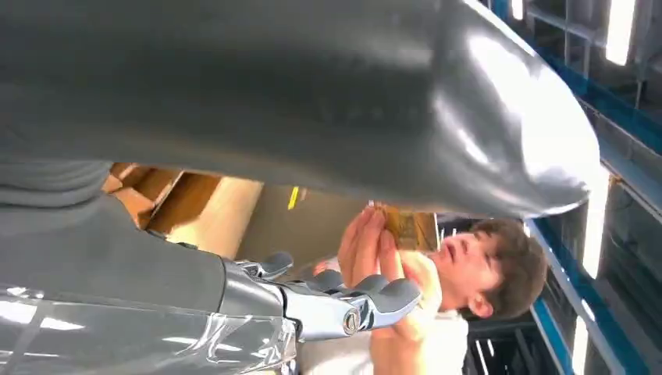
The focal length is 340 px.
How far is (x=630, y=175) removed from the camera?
2266 mm

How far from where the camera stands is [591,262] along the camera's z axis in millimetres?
3024

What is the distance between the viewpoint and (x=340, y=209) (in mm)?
438

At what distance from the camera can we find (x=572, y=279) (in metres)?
3.42

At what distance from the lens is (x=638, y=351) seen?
2943 millimetres
